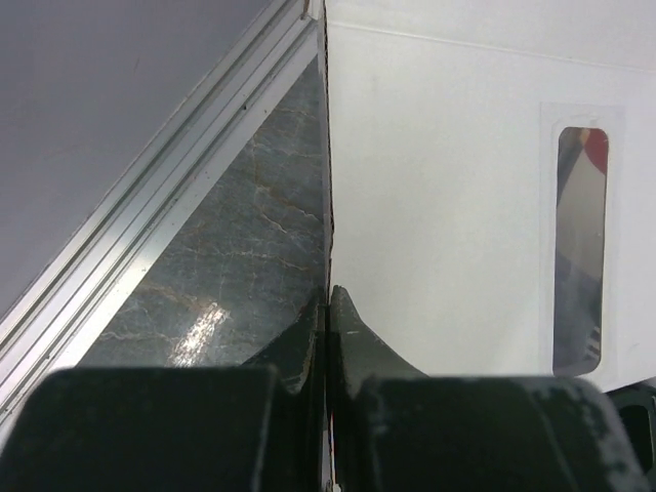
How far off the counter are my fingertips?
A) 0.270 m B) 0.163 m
B) 0.163 m
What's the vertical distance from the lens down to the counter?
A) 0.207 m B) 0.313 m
B) 0.313 m
